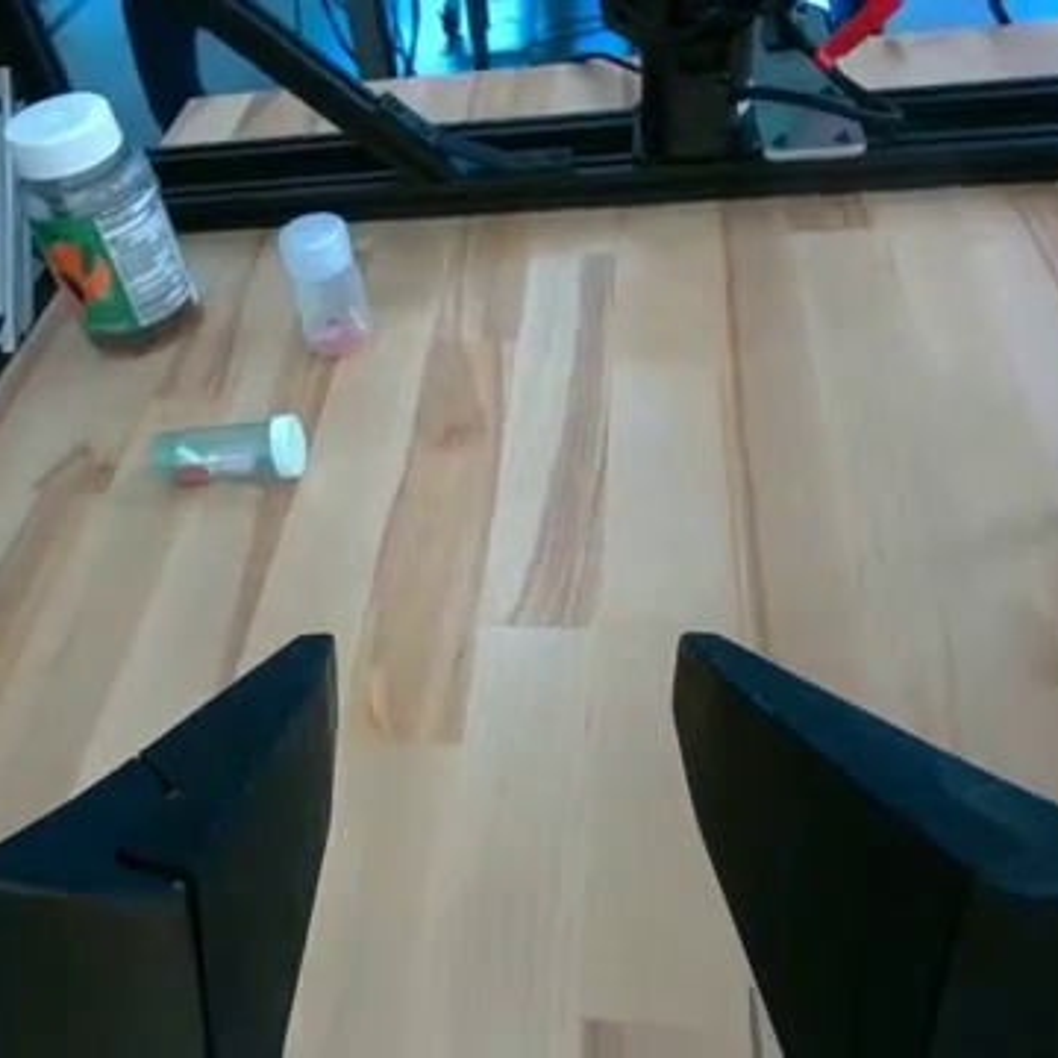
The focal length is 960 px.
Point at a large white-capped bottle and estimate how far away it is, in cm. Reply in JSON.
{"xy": [95, 218], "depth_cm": 43.9}
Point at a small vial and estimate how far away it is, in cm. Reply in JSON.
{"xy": [321, 286], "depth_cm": 44.0}
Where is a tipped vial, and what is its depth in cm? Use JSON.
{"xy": [233, 451], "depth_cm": 41.0}
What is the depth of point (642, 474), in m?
0.384
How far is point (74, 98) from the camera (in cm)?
43.8
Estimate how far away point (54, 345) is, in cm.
51.2
